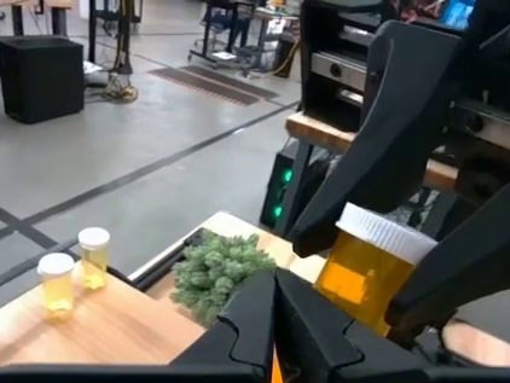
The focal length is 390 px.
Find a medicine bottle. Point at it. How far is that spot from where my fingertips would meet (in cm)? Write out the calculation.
Where the fingertips would meet: pixel (280, 289), depth ≈ 11.0 cm
Medicine bottle: pixel (380, 248), depth ≈ 11.5 cm
Ahead = object depth − fingertip depth = 11.5 − 11.0 = 0.5 cm
Right of the fingertips ≈ 3.0 cm
Down from the fingertips ≈ -1.1 cm
Straight-line distance = √(ahead² + right² + down²) = √(0.5² + 3.0² + (-1.1)²) = 3.2 cm
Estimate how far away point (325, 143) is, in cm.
151.6
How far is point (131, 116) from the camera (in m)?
3.41
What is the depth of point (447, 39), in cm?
13.5
